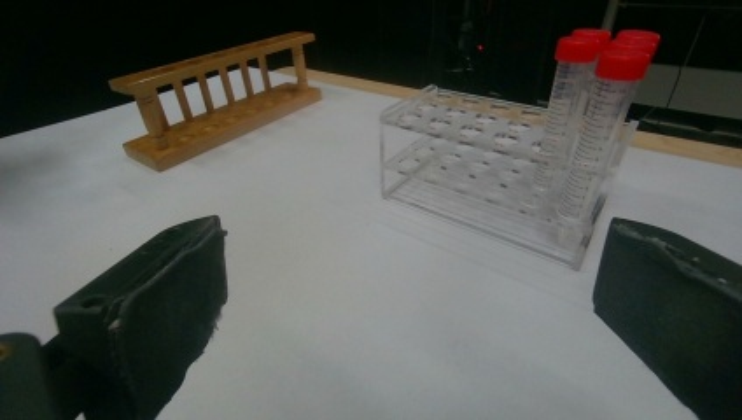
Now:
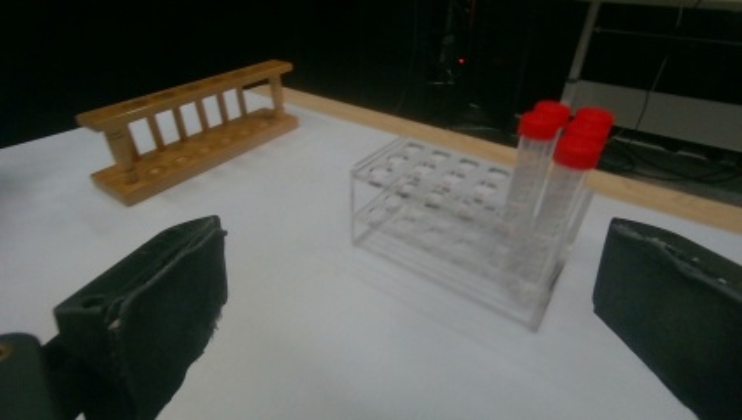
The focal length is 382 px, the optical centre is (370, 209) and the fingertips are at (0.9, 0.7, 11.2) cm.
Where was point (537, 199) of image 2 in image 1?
[577, 128]
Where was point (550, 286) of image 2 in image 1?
[592, 222]
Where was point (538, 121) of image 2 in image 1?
[576, 42]
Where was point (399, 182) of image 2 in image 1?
[431, 124]
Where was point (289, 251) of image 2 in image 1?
[319, 204]
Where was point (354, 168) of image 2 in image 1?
[383, 114]
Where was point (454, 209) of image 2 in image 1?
[488, 144]
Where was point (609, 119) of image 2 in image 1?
[654, 38]
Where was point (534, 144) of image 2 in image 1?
[574, 68]
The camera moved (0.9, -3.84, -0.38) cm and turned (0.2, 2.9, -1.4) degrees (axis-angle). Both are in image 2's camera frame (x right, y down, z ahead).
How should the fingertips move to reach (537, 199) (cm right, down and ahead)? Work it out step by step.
Match in image 1: (577, 128)
Lens distortion: small
With the camera's turn undone = (577, 128) rotated by (-0.2, -2.9, 1.4) degrees = (554, 136)
Disparity in y = 136 - 199 = -63 px
Pixels from centre = 136 - 209 = -73 px
Depth = (focal length * move down - pixels from centre * move ahead) / disparity = (382 * (-3.84) - (-73) * (-0.38)) / (-63) = (-1466.88 - 27.74) / (-63) = -1494.62 / (-63) = 23.7 cm
Right of the camera = (x - centre x) * depth / focal length = (537 - 370) * 23.7 / 382 = 10.4 cm
Down from the camera = (y - centre y) * depth / focal length = (199 - 209) * 23.7 / 382 = -0.6 cm
From the fingertips = (right, down, depth) - fingertips = (10.4, -0.6, 23.7) - (0.9, 0.7, 11.2) = (9.5, -1.3, 12.5) cm
Between the fingers? no
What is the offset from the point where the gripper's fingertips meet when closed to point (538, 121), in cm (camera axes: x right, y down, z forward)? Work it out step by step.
Match in image 1: (576, 42)
Lens distortion: small
With the camera's turn undone = (576, 42) rotated by (-0.2, -2.9, 1.4) degrees = (555, 53)
Disparity in y = 53 - 121 = -68 px
Pixels from centre = 53 - 209 = -156 px
Depth = (focal length * move down - pixels from centre * move ahead) / disparity = (382 * (-3.84) - (-156) * (-0.38)) / (-68) = (-1466.88 - 59.28) / (-68) = -1526.16 / (-68) = 22.4 cm
Right of the camera = (x - centre x) * depth / focal length = (538 - 370) * 22.4 / 382 = 9.9 cm
Down from the camera = (y - centre y) * depth / focal length = (121 - 209) * 22.4 / 382 = -5.2 cm
From the fingertips = (right, down, depth) - fingertips = (9.9, -5.2, 22.4) - (0.9, 0.7, 11.2) = (9.0, -5.9, 11.2) cm
Between the fingers? no
